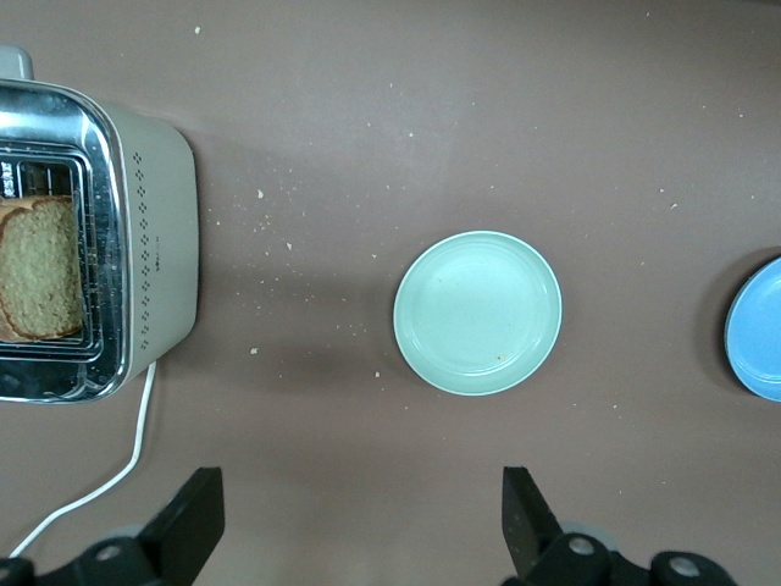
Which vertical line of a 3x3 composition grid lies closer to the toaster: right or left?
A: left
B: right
A
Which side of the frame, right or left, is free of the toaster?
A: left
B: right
B
